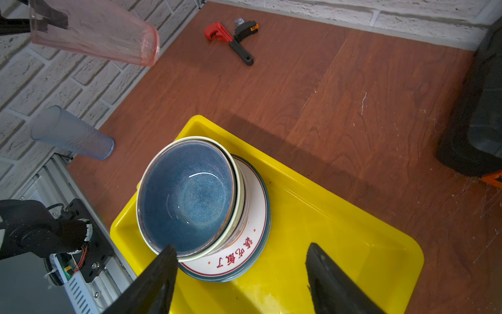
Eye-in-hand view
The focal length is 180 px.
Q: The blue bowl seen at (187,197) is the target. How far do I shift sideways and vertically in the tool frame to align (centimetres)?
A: left by 8.5, down by 10.4
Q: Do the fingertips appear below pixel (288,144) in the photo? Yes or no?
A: yes
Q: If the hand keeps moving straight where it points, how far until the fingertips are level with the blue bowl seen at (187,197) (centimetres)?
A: 16.7
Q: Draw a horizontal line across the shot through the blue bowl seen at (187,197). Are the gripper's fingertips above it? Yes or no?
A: no
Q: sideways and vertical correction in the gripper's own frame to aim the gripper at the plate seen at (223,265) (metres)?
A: left by 0.024, down by 0.185
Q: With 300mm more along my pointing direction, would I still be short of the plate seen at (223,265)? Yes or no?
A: no
